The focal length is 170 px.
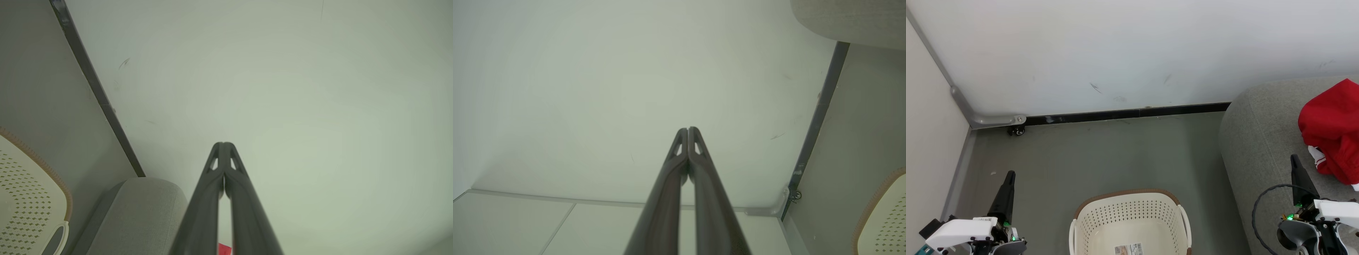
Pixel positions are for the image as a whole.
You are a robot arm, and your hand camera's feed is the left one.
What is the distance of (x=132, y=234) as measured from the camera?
0.51 metres

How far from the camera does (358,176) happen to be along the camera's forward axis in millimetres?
962

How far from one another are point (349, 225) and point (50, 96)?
73.66 inches

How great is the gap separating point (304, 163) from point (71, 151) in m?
1.02

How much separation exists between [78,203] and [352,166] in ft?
4.12

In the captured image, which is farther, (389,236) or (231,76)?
(389,236)

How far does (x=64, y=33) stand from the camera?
565mm

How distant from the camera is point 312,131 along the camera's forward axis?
80.3 centimetres

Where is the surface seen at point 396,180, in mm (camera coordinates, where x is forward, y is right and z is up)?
(983, 996, -337)

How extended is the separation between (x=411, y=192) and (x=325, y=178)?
65.3cm

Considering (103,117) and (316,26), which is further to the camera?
(103,117)

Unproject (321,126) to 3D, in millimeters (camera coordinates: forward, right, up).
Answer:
(787, 431, -13)

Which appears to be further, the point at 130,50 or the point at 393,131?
the point at 393,131

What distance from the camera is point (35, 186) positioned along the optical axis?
0.35m

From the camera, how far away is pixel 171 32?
23.09 inches

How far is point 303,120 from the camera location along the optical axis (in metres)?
0.77

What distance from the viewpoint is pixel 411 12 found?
54.0 cm
